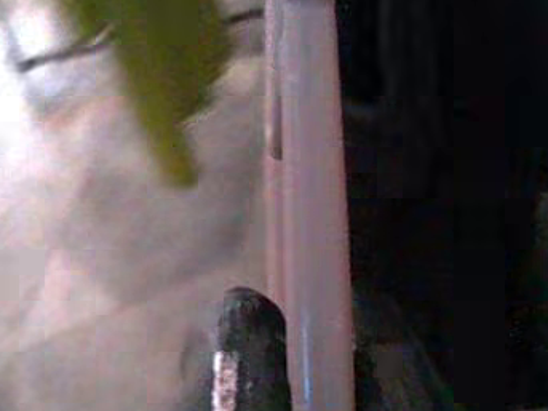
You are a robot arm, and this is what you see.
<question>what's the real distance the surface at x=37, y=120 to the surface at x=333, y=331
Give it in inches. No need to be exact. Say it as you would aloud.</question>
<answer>Forty-seven inches.</answer>
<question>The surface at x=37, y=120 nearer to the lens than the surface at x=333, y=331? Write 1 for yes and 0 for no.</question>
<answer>0</answer>
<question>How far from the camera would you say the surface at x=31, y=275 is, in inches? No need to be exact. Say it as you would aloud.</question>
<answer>Thirty-eight inches.</answer>
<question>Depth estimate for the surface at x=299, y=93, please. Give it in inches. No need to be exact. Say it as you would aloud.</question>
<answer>Three inches.</answer>
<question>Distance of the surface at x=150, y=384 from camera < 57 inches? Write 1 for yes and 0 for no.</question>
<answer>1</answer>
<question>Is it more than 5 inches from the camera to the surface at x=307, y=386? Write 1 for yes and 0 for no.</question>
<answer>0</answer>
